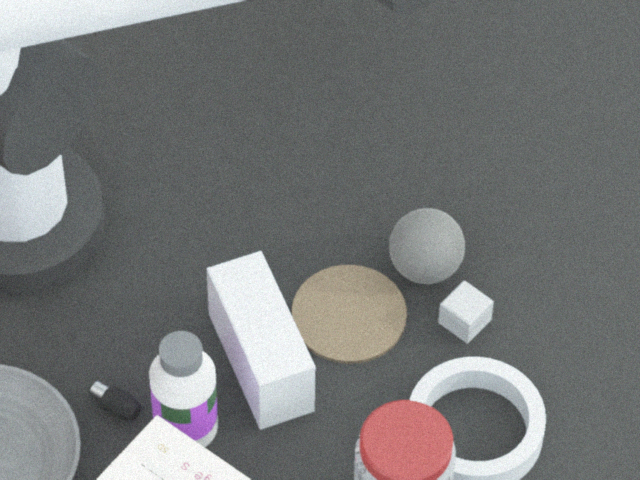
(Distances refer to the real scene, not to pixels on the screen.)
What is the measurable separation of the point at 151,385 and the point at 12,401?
121 mm

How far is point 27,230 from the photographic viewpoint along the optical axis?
1.792 m

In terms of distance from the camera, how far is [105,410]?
1.751 m

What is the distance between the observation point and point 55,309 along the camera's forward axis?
71.23 inches

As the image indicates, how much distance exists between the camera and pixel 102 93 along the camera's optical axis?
1927mm

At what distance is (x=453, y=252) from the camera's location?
1790mm

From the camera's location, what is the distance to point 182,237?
184.8 centimetres

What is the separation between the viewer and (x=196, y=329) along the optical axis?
1800 millimetres

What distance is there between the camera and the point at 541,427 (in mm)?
1727

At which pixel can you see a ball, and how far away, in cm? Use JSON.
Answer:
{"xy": [427, 246], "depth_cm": 178.3}

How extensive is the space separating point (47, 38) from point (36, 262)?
0.261 m

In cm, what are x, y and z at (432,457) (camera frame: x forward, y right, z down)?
(161.8, 7.5, 14.5)

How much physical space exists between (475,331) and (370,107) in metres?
0.229

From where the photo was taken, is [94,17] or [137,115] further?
[137,115]

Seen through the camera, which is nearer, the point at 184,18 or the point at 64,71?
the point at 64,71

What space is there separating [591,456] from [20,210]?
0.452 metres

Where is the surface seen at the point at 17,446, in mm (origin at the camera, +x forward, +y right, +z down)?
(1737, -217, 148)

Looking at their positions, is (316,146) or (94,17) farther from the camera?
(316,146)
